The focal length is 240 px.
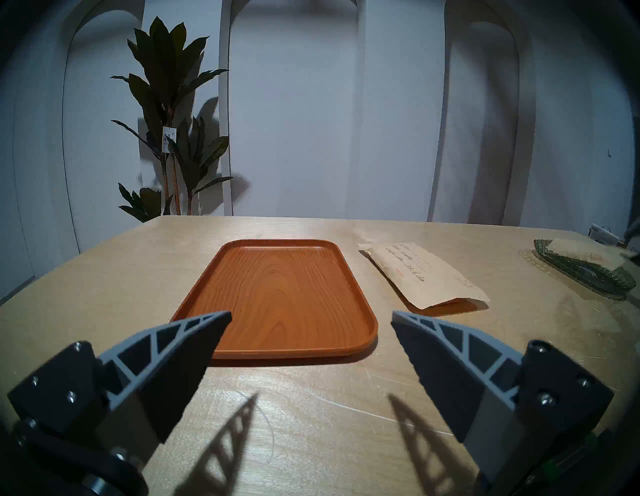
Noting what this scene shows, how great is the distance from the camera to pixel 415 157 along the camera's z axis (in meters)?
1.462

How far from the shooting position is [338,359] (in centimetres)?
17.4

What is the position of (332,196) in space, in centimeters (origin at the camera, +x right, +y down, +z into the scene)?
(11.7, -34.5, 167.3)

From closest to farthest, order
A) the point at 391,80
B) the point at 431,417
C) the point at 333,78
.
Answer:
the point at 431,417 → the point at 391,80 → the point at 333,78

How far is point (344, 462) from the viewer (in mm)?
107

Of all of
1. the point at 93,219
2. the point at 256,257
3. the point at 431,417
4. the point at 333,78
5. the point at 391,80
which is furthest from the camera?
the point at 93,219

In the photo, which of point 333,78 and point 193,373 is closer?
point 193,373

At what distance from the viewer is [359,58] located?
53.17 inches

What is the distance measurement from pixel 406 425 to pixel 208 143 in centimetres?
151.2

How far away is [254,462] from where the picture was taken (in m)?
0.105

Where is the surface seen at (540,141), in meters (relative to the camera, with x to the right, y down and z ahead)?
(1.643, -0.773, 1.458)

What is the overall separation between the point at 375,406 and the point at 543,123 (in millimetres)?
2296

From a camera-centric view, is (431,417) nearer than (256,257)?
Yes

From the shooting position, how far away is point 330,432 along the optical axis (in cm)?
12.3

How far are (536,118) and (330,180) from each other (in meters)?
1.604

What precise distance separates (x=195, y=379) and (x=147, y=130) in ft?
5.523

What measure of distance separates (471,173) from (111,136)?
2.601 m

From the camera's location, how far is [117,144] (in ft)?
4.707

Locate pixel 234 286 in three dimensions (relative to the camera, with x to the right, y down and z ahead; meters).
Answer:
(-0.090, 0.043, 0.264)

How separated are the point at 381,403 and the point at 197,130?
144.1 centimetres

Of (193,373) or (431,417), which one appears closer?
(193,373)

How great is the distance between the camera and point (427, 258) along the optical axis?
0.309 meters

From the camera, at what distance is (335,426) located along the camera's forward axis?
0.126m
